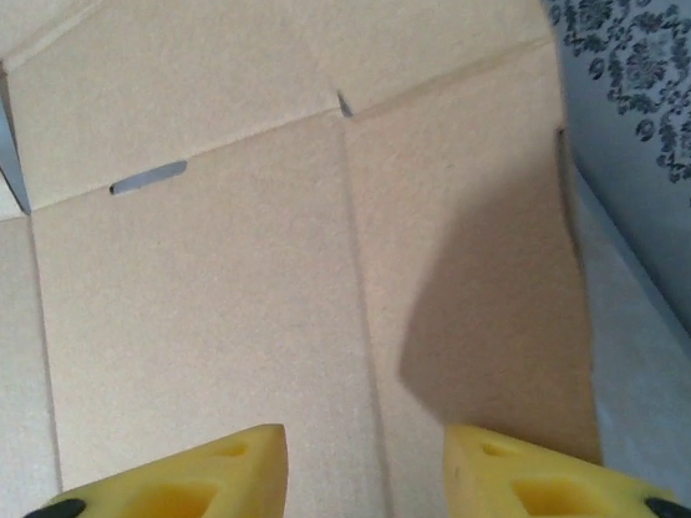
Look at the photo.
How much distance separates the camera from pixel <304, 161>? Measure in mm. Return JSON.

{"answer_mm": 108}

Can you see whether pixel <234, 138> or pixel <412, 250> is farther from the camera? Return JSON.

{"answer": "pixel <234, 138>"}

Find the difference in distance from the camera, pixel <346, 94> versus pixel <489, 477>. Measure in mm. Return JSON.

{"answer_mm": 31}

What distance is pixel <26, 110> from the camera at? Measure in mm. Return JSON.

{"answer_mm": 179}

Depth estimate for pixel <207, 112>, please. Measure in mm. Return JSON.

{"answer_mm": 131}

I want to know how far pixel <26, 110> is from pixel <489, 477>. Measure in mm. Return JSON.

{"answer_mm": 193}

